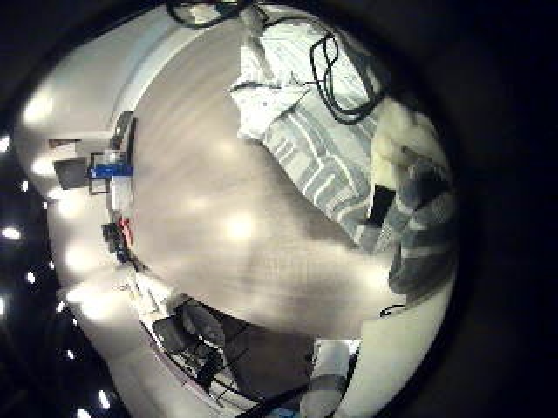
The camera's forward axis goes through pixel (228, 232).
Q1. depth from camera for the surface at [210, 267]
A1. Maybe 31.1 cm.

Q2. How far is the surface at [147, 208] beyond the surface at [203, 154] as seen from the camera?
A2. It's 24.1 cm deeper.

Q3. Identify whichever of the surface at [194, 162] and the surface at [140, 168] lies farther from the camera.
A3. Looks like the surface at [140, 168].

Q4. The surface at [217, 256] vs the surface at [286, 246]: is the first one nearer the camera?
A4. No

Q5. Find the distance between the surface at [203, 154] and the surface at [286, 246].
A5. 25.2 cm or so.

